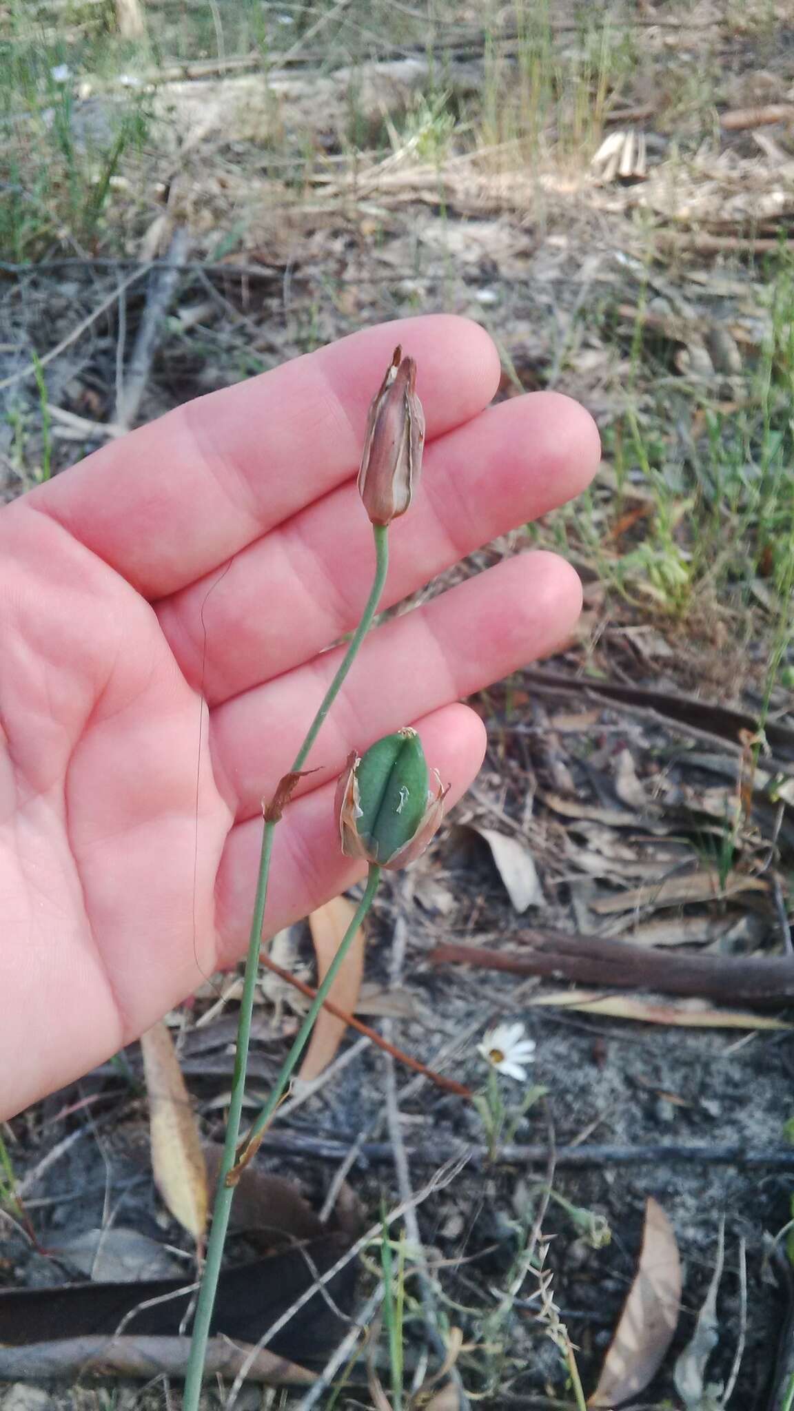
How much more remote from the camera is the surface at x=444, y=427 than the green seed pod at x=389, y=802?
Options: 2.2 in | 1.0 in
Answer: 2.2 in
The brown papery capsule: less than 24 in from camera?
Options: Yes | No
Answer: Yes
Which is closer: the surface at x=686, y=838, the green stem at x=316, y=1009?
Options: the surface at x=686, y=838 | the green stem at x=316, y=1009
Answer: the green stem at x=316, y=1009
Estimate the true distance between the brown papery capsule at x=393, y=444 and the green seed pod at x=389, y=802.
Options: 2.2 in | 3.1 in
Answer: 2.2 in
